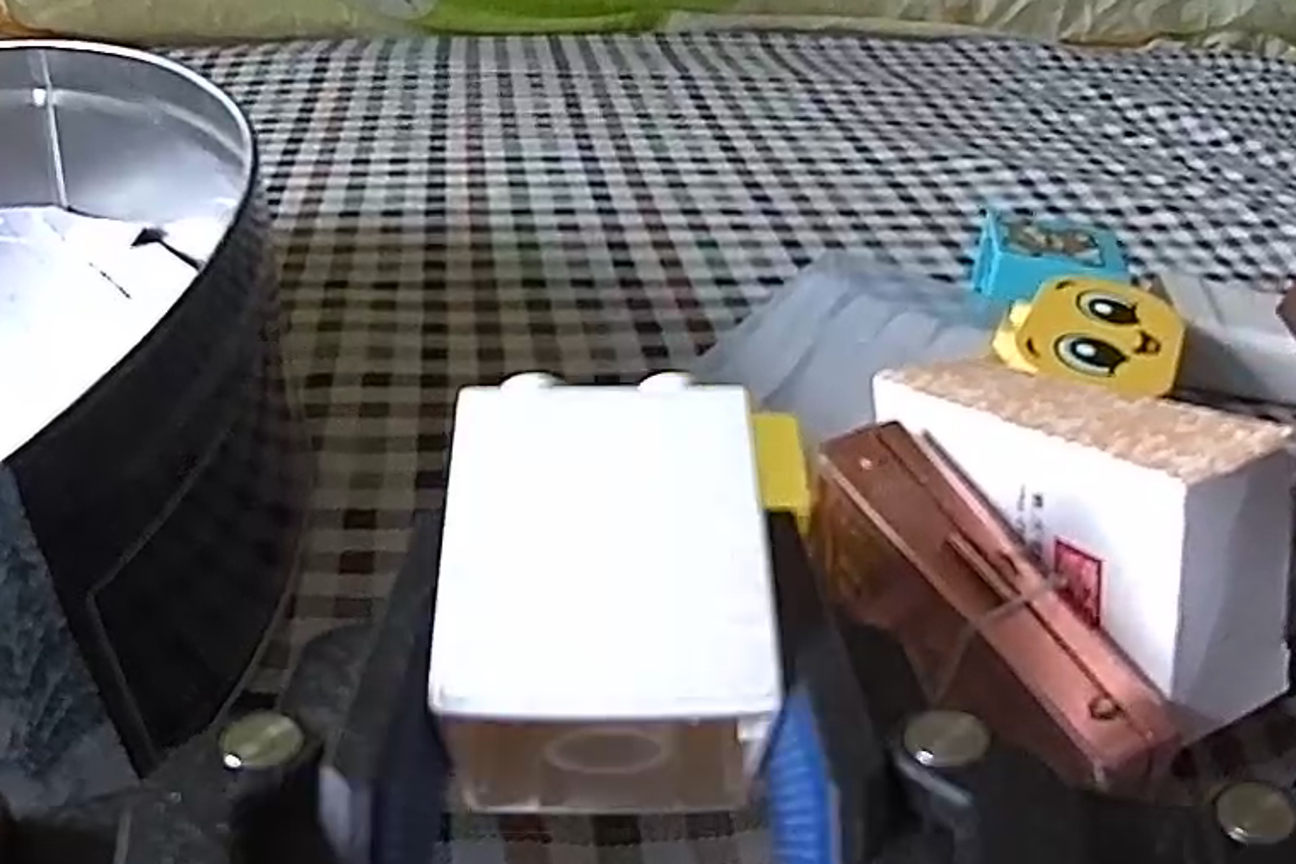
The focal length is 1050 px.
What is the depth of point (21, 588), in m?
0.10
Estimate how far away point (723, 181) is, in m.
0.37
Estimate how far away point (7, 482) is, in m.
0.10
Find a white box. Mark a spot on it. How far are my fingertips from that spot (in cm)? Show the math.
Where the fingertips would meet: at (601, 551), depth ≈ 13.1 cm
White box: at (610, 673), depth ≈ 8.7 cm
Forward = object depth − fingertip depth = 8.7 − 13.1 = -4.4 cm
Right of the fingertips ≈ 0.1 cm
Down from the fingertips ≈ 0.0 cm
Total distance = √(forward² + right² + down²) = √((-4.4)² + 0.1² + 0.0²) = 4.4 cm
